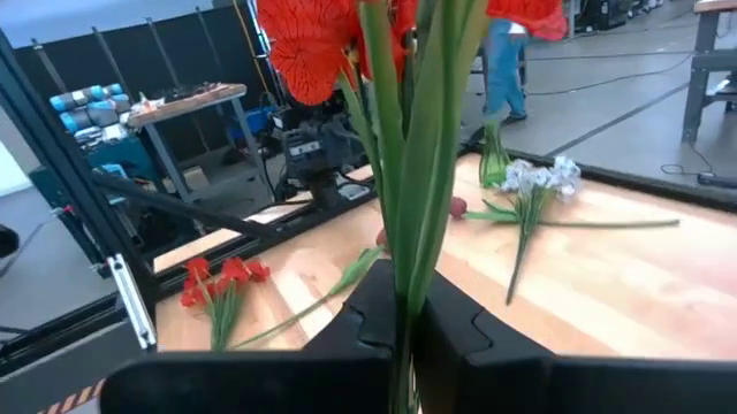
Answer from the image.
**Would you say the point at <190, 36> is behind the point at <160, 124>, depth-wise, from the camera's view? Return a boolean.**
True

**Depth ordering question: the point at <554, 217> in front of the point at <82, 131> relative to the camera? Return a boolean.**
True

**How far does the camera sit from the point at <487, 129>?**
67 cm

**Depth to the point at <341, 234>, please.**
69 cm

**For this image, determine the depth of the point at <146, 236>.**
252 cm

